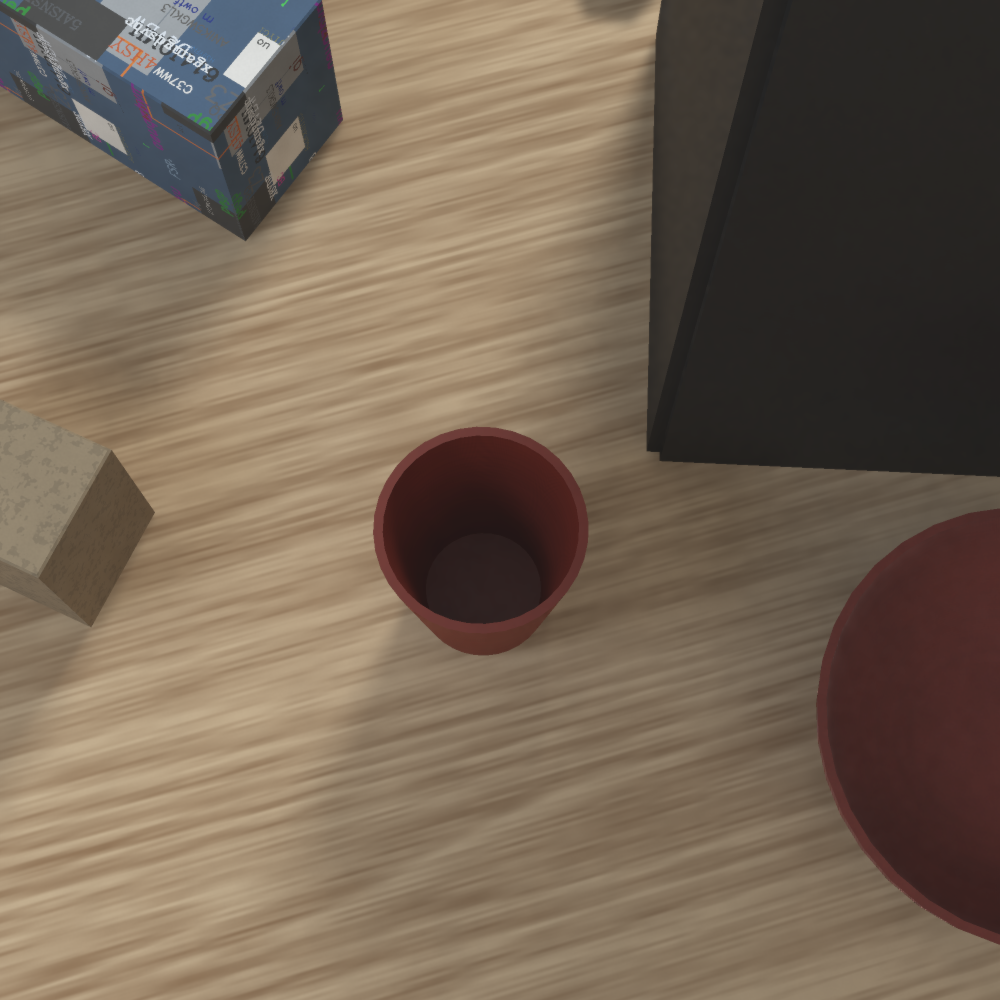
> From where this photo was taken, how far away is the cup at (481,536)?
The depth is 578 mm.
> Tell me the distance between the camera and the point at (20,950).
The camera is 539 mm from the point at (20,950).
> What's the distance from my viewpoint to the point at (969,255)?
423 mm.
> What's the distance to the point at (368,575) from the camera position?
Close to 578 mm.
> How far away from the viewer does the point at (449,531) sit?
Somewhere near 569 mm.
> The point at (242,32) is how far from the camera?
It's about 554 mm away.
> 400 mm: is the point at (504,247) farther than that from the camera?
Yes
